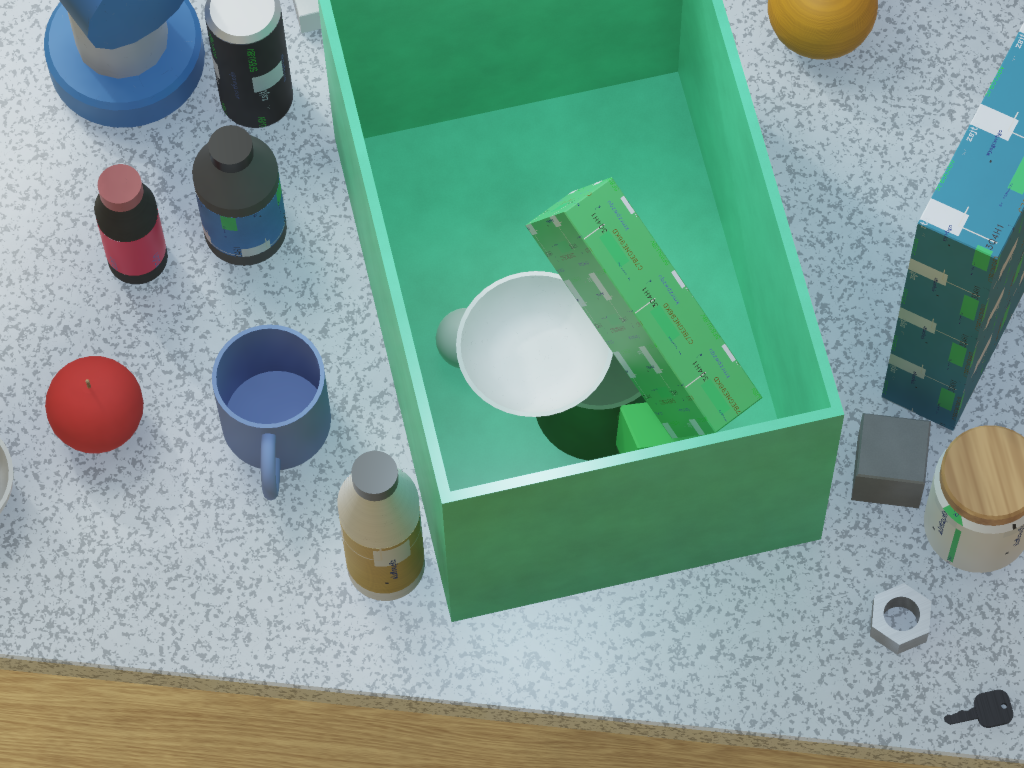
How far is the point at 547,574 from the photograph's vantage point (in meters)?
2.418

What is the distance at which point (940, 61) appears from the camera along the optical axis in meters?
2.627

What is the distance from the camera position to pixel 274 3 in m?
2.499

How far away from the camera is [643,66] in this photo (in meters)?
2.603

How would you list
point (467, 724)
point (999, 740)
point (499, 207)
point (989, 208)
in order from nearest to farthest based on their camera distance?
point (989, 208), point (999, 740), point (499, 207), point (467, 724)

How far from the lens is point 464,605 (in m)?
2.436

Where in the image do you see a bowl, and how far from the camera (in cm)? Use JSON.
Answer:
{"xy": [530, 346], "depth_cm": 243.2}

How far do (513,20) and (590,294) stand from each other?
0.259m

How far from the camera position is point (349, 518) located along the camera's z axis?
235.6 cm

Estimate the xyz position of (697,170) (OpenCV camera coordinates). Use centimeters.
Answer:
(13.3, -15.3, 259.0)

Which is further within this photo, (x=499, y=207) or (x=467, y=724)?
(x=467, y=724)

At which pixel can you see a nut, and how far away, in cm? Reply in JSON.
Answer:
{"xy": [908, 602], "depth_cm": 244.8}

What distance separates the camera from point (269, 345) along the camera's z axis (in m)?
2.490

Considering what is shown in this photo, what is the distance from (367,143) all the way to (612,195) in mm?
368

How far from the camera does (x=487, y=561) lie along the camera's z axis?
2369mm

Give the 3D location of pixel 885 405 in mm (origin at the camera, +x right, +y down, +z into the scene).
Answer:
(260, 15, 2520)

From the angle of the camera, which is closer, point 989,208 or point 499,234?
point 989,208

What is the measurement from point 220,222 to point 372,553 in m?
0.279

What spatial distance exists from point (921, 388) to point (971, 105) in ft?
0.824
